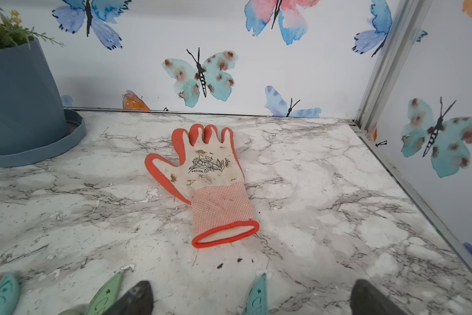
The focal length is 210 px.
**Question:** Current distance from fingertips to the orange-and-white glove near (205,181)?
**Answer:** 7.0 in

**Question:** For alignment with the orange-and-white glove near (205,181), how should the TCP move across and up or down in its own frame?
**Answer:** left by 2.1 in, then down by 1.4 in

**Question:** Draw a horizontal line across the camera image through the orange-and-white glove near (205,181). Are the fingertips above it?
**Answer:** no

